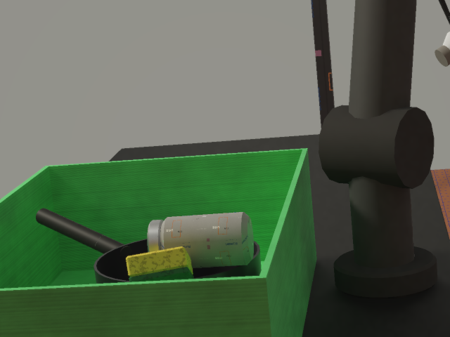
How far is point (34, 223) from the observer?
62.83 inches

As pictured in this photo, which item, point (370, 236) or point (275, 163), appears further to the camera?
point (275, 163)

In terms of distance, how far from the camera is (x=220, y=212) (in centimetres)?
165.4

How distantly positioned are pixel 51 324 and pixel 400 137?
551mm

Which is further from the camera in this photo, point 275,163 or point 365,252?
point 275,163

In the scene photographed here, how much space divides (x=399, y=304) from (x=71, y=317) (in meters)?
0.520

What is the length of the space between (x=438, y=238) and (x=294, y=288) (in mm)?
481

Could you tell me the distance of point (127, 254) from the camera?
1398 millimetres

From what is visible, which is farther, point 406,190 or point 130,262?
point 406,190

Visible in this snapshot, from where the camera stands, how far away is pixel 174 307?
1.062 metres

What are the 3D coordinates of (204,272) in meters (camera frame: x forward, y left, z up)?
(1.426, 0.026, -0.134)

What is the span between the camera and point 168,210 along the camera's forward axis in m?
1.665

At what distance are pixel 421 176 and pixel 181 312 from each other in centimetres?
52.1

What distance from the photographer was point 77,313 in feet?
3.533

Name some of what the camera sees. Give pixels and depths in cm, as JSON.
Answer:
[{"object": "sponge", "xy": [160, 265], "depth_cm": 113.7}]

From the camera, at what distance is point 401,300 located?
57.12 inches

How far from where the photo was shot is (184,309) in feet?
3.480

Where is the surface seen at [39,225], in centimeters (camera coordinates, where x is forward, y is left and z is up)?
(161.7, 27.1, -8.4)
